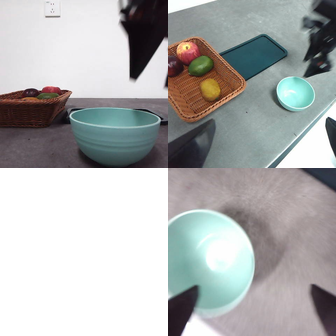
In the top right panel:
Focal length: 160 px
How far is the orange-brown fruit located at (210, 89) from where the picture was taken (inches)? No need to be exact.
18 in.
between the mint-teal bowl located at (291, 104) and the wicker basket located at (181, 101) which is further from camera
The mint-teal bowl.
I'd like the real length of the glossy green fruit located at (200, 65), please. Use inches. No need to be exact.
3 in.
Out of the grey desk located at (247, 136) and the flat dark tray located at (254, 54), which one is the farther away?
The flat dark tray.
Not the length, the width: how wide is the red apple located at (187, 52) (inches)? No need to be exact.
3 in.
